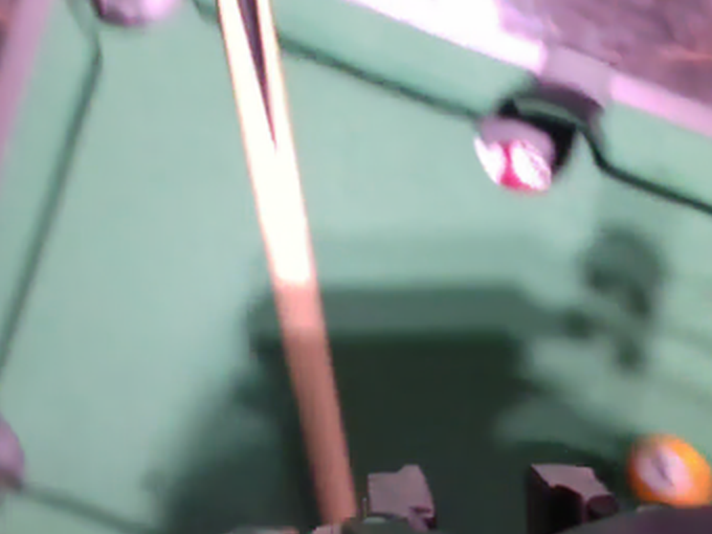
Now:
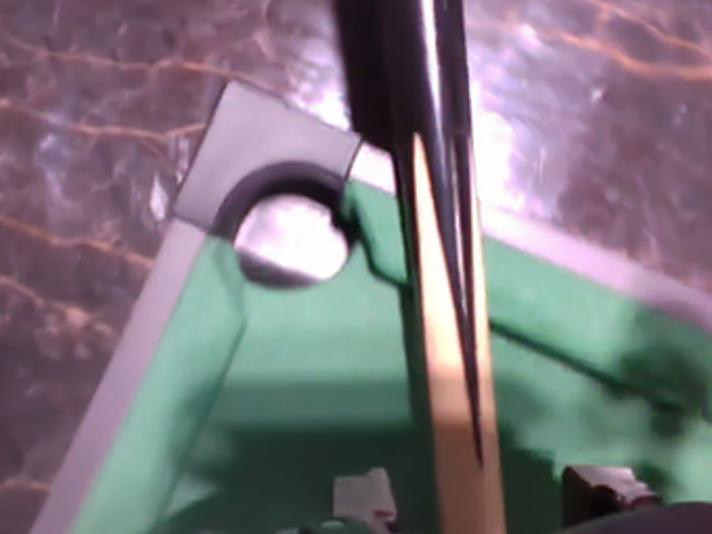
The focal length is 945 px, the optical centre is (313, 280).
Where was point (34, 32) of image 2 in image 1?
out of view
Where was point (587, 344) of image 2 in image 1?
[361, 52]
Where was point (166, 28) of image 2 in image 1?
out of view
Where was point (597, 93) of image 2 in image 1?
out of view
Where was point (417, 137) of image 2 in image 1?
out of view
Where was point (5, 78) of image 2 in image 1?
out of view
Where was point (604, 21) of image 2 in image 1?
out of view
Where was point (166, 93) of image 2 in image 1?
out of view
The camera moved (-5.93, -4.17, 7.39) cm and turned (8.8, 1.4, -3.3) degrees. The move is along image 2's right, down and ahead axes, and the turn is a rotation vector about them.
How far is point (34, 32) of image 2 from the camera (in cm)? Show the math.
Same point in image 1: out of view, so can't triangulate
Depth ~ 31.7 cm
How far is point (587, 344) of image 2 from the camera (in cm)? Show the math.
Same point in image 1: (361, 52)
Lens distortion: small
With the camera's turn undone = (361, 52) rotated by (-8.8, -1.4, 3.3) degrees = (346, 204)
Shift in x = 346 - 587 = -241 px
Pixels from centre = 346 - 313 = 33 px
Depth = (focal length * move right - pixels from centre * move ahead) / shift = (945 * (-5.93) - 33 * 7.39) / (-241) = (-5603.85 - 243.87) / (-241) = -5847.72 / (-241) = 24.3 cm
